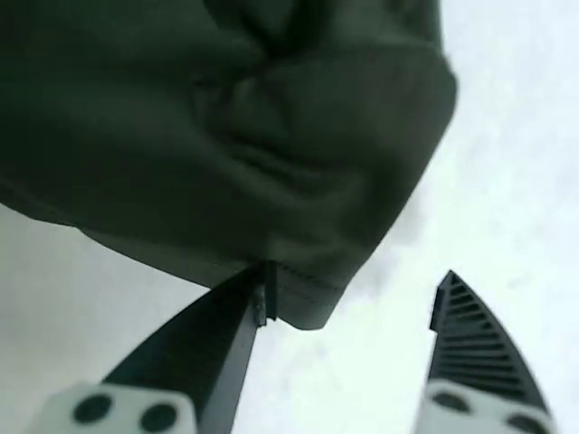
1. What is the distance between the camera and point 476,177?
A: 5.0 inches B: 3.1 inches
A
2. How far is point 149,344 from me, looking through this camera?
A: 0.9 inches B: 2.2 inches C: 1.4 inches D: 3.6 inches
D
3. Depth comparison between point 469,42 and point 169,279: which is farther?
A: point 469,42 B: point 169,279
B
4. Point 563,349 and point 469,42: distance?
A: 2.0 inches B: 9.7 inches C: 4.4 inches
C
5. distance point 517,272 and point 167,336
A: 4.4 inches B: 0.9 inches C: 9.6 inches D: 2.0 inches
A
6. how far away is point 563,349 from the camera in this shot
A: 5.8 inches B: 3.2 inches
A
